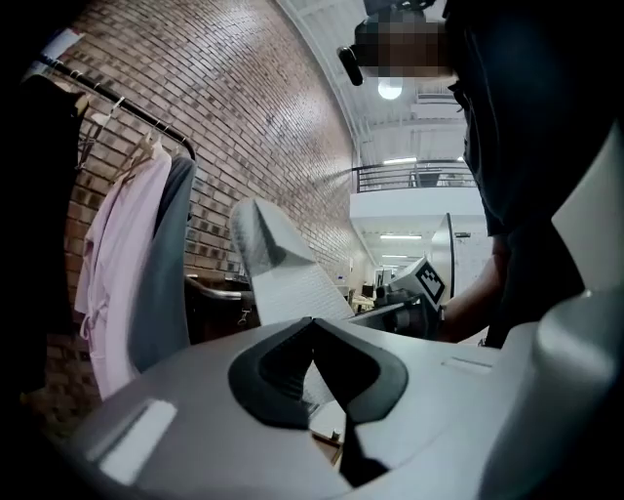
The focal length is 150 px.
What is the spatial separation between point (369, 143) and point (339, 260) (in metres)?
4.09

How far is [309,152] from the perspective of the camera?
5.312ft

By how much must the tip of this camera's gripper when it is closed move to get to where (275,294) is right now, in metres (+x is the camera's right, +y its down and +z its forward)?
(-0.050, -0.002, 0.052)

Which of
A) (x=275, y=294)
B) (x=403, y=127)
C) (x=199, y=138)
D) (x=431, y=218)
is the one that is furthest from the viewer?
(x=403, y=127)

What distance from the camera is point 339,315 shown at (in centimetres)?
17.2

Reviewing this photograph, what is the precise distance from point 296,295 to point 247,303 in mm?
295

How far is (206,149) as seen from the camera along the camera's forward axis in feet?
2.01

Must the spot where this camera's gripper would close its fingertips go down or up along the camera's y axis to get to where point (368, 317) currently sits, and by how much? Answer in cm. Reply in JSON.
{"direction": "down", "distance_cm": 2.9}

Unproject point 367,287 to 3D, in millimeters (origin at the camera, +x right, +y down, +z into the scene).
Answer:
(1919, 1336, 4865)

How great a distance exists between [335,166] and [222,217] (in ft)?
7.71

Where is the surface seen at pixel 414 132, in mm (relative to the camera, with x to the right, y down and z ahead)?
(3195, -3642, 3290)

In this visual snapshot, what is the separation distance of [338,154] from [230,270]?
2889 mm

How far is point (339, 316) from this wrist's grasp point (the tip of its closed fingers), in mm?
74

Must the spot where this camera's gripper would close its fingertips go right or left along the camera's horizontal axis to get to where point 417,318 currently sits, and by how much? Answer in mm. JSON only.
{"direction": "right", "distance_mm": 127}

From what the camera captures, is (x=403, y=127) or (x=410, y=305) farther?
(x=403, y=127)

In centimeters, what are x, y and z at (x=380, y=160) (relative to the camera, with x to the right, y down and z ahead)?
(230.1, -297.6, 423.5)

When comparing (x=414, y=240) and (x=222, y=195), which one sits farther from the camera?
(x=414, y=240)

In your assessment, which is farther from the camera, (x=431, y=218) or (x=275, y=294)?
(x=431, y=218)

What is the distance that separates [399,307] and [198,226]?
33.58 inches

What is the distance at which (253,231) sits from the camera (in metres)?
0.19

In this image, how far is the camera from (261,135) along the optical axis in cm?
95.0

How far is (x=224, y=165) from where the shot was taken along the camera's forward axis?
0.73 m

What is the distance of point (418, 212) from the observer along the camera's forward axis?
2.56 m

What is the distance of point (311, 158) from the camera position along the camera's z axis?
1.67 meters

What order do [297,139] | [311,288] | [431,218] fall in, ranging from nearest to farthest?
[311,288], [297,139], [431,218]

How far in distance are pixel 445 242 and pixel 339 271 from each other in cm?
179.2

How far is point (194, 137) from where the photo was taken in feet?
1.76
